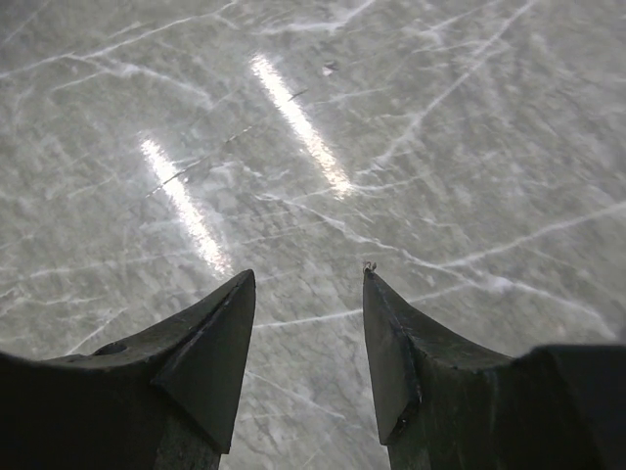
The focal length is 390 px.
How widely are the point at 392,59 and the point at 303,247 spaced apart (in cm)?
18.1

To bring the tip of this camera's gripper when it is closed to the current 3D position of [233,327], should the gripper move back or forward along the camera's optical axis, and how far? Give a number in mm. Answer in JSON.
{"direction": "back", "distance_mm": 35}

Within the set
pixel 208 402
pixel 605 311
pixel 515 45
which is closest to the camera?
pixel 208 402

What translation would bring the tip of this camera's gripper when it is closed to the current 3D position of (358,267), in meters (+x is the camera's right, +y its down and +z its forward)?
(0.037, 0.011, 0.176)

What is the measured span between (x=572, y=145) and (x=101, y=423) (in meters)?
0.37

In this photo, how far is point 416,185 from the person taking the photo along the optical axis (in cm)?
32.5

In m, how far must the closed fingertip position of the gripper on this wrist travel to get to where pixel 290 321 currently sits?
0.19

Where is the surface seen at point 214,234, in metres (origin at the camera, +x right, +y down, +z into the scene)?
(-0.093, 0.001, 0.340)

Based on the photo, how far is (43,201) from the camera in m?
0.36

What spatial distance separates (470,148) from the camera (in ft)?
1.06

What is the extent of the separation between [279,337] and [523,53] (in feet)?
1.05

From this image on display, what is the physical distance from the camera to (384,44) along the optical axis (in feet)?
1.10

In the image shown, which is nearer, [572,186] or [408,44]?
[572,186]

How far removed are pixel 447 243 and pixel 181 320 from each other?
264 millimetres

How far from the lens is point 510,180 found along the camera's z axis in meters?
0.32

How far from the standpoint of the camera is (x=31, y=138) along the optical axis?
364 mm

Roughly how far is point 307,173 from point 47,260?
256mm

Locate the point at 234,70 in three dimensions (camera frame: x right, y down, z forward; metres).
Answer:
(-0.078, -0.147, 0.348)

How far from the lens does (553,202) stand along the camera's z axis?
314 mm

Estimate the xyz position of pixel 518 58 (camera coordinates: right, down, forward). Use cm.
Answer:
(16.9, -14.8, 32.4)

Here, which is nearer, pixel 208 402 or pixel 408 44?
pixel 208 402

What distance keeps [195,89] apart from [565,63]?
0.32 m

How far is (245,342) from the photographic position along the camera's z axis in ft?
0.42

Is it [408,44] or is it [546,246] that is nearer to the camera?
[546,246]

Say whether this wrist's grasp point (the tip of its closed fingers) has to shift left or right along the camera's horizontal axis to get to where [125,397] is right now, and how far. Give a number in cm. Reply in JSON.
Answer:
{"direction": "left", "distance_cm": 2.3}

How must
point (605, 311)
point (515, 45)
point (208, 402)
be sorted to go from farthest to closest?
point (515, 45)
point (605, 311)
point (208, 402)

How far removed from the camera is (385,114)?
13.07 inches
